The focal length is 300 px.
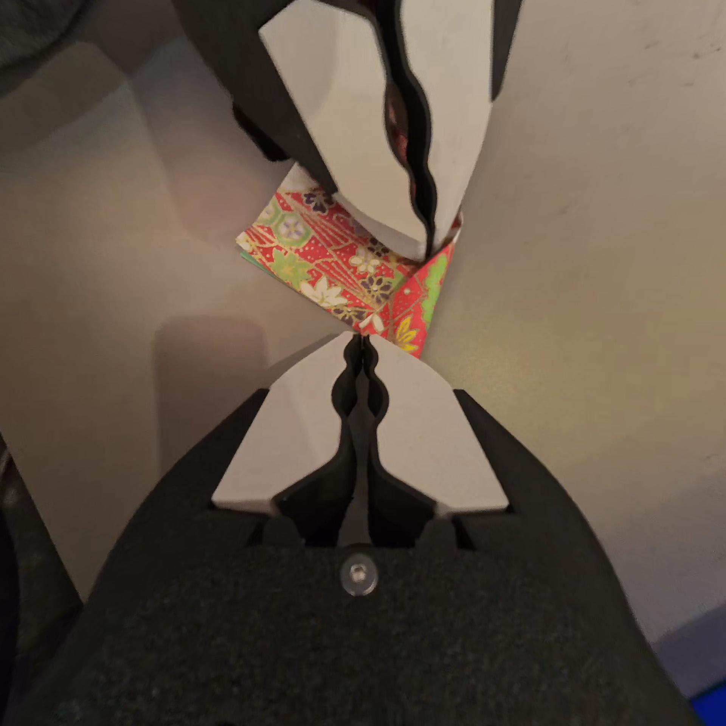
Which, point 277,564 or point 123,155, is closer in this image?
point 277,564

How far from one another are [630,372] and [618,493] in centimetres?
5.8

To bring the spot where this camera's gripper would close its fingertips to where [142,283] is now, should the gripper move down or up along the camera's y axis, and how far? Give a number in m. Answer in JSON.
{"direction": "up", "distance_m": 0.027}

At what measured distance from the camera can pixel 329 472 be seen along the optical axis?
0.227 feet

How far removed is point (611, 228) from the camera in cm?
14.7

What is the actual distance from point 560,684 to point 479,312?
5.11 inches

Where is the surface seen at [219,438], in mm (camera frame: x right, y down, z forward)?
(-36, 19, 77)

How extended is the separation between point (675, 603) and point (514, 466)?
6.30 inches

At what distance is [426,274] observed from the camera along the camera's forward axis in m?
0.138

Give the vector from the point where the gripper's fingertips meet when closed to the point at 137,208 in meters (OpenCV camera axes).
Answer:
(-0.108, -0.064, 0.004)

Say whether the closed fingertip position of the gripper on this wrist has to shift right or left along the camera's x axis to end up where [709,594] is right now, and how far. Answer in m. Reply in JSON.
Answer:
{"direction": "right", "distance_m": 0.164}

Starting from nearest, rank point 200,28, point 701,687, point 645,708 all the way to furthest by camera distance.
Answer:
point 645,708
point 200,28
point 701,687

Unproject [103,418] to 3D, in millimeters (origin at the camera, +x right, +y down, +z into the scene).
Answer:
(-124, 27, 145)

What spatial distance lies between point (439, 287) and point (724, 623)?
0.679 feet

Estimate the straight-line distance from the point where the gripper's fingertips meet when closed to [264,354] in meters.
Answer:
0.047

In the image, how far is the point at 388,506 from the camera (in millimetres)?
72

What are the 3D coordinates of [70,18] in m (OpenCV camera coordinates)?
(-0.142, -0.167, 0.147)

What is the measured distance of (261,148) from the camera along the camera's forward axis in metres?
0.111

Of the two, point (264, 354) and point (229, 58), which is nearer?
point (229, 58)

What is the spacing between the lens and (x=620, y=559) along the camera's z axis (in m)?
0.144

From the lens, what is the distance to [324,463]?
0.071 metres

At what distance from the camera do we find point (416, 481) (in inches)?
2.67

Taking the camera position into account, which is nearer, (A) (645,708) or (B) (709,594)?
(A) (645,708)

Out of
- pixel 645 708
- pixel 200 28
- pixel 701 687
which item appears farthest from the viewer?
pixel 701 687

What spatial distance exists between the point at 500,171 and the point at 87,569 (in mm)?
273

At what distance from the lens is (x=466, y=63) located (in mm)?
89

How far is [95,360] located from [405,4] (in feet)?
0.587
